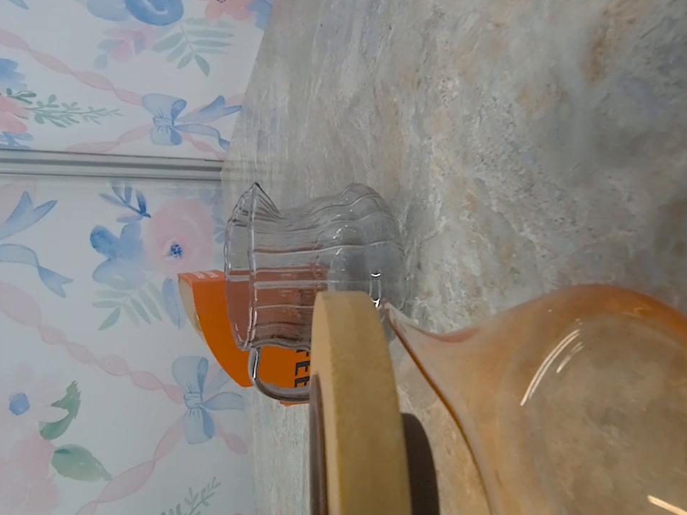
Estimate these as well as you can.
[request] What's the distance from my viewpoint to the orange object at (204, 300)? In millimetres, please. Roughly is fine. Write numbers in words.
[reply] three hundred fifty-five millimetres
